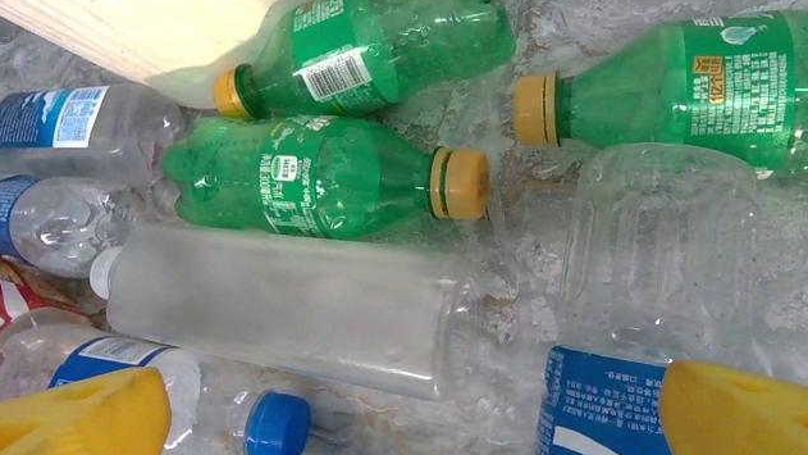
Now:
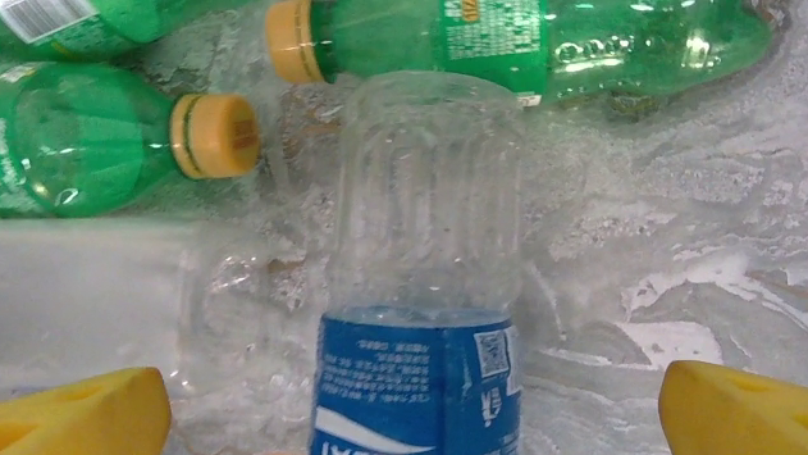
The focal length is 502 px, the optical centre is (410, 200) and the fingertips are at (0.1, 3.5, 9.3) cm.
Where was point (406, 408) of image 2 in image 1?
[652, 438]
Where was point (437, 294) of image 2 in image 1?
[682, 340]
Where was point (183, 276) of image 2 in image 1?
[440, 298]
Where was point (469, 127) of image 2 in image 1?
[715, 195]
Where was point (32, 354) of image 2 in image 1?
[317, 344]
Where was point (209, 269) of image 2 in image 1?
[455, 296]
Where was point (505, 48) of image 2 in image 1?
[747, 127]
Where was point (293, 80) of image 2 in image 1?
[527, 141]
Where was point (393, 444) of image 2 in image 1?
out of view
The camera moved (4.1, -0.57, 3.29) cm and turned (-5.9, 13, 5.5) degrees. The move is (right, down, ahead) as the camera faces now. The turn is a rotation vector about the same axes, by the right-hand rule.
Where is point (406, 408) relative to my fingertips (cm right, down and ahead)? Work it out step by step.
Same point in image 1: (652, 438)
Lens distortion: small
Corrected for the turn = (652, 438) rotated by (5.9, -13, -5.5) degrees = (534, 346)
Parallax in x = 534 - 406 = 128 px
Pixels from centre = 534 - 410 = 124 px
Depth = (focal length * move right - pixels from centre * move ahead) / parallax = (502 * 4.1 - 124 * 3.29) / 128 = (2058.2 - 407.96) / 128 = 1650.24 / 128 = 12.9 cm
Right of the camera = (x - centre x) * depth / focal length = (406 - 410) * 12.9 / 502 = -0.1 cm
Down from the camera = (y - centre y) * depth / focal length = (408 - 200) * 12.9 / 502 = 5.3 cm
From the fingertips = (right, down, depth) - fingertips = (-0.1, 5.3, 12.9) - (0.1, 3.5, 9.3) = (-0.2, 1.8, 3.6) cm
Between the fingers? no
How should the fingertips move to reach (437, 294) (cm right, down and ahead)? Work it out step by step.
Same point in image 1: (682, 340)
Lens distortion: small
Corrected for the turn = (682, 340) rotated by (5.9, -13, -5.5) degrees = (553, 257)
Parallax in x = 553 - 437 = 116 px
Pixels from centre = 553 - 410 = 143 px
Depth = (focal length * move right - pixels from centre * move ahead) / parallax = (502 * 4.1 - 143 * 3.29) / 116 = (2058.2 - 470.47) / 116 = 1587.73 / 116 = 13.7 cm
Right of the camera = (x - centre x) * depth / focal length = (437 - 410) * 13.7 / 502 = 0.7 cm
Down from the camera = (y - centre y) * depth / focal length = (294 - 200) * 13.7 / 502 = 2.6 cm
From the fingertips = (right, down, depth) - fingertips = (0.7, 2.6, 13.7) - (0.1, 3.5, 9.3) = (0.6, -0.9, 4.4) cm
Between the fingers? no
